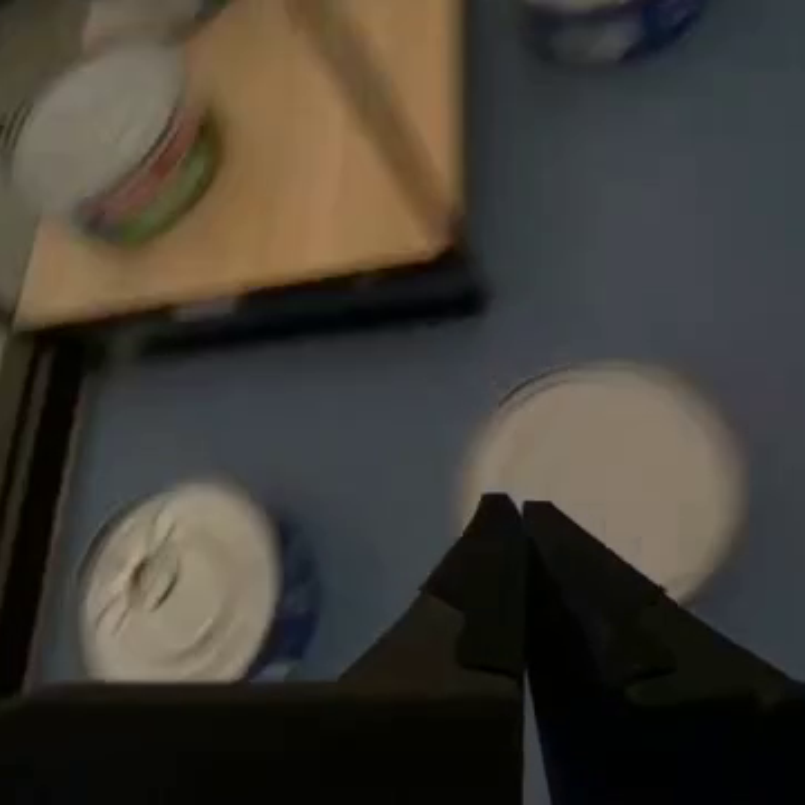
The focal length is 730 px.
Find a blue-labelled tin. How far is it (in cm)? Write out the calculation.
Location: (197, 578)
Edges: (81, 580), (316, 580)
Size in the image = 316 − 81 = 235 px
True size ≈ 8.7 cm
Depth = focal length × true size / size in the image = 730 × 8.7 / 235 = 27.0 cm
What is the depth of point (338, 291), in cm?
27.4
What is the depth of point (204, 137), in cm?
29.1
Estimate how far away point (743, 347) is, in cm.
26.0
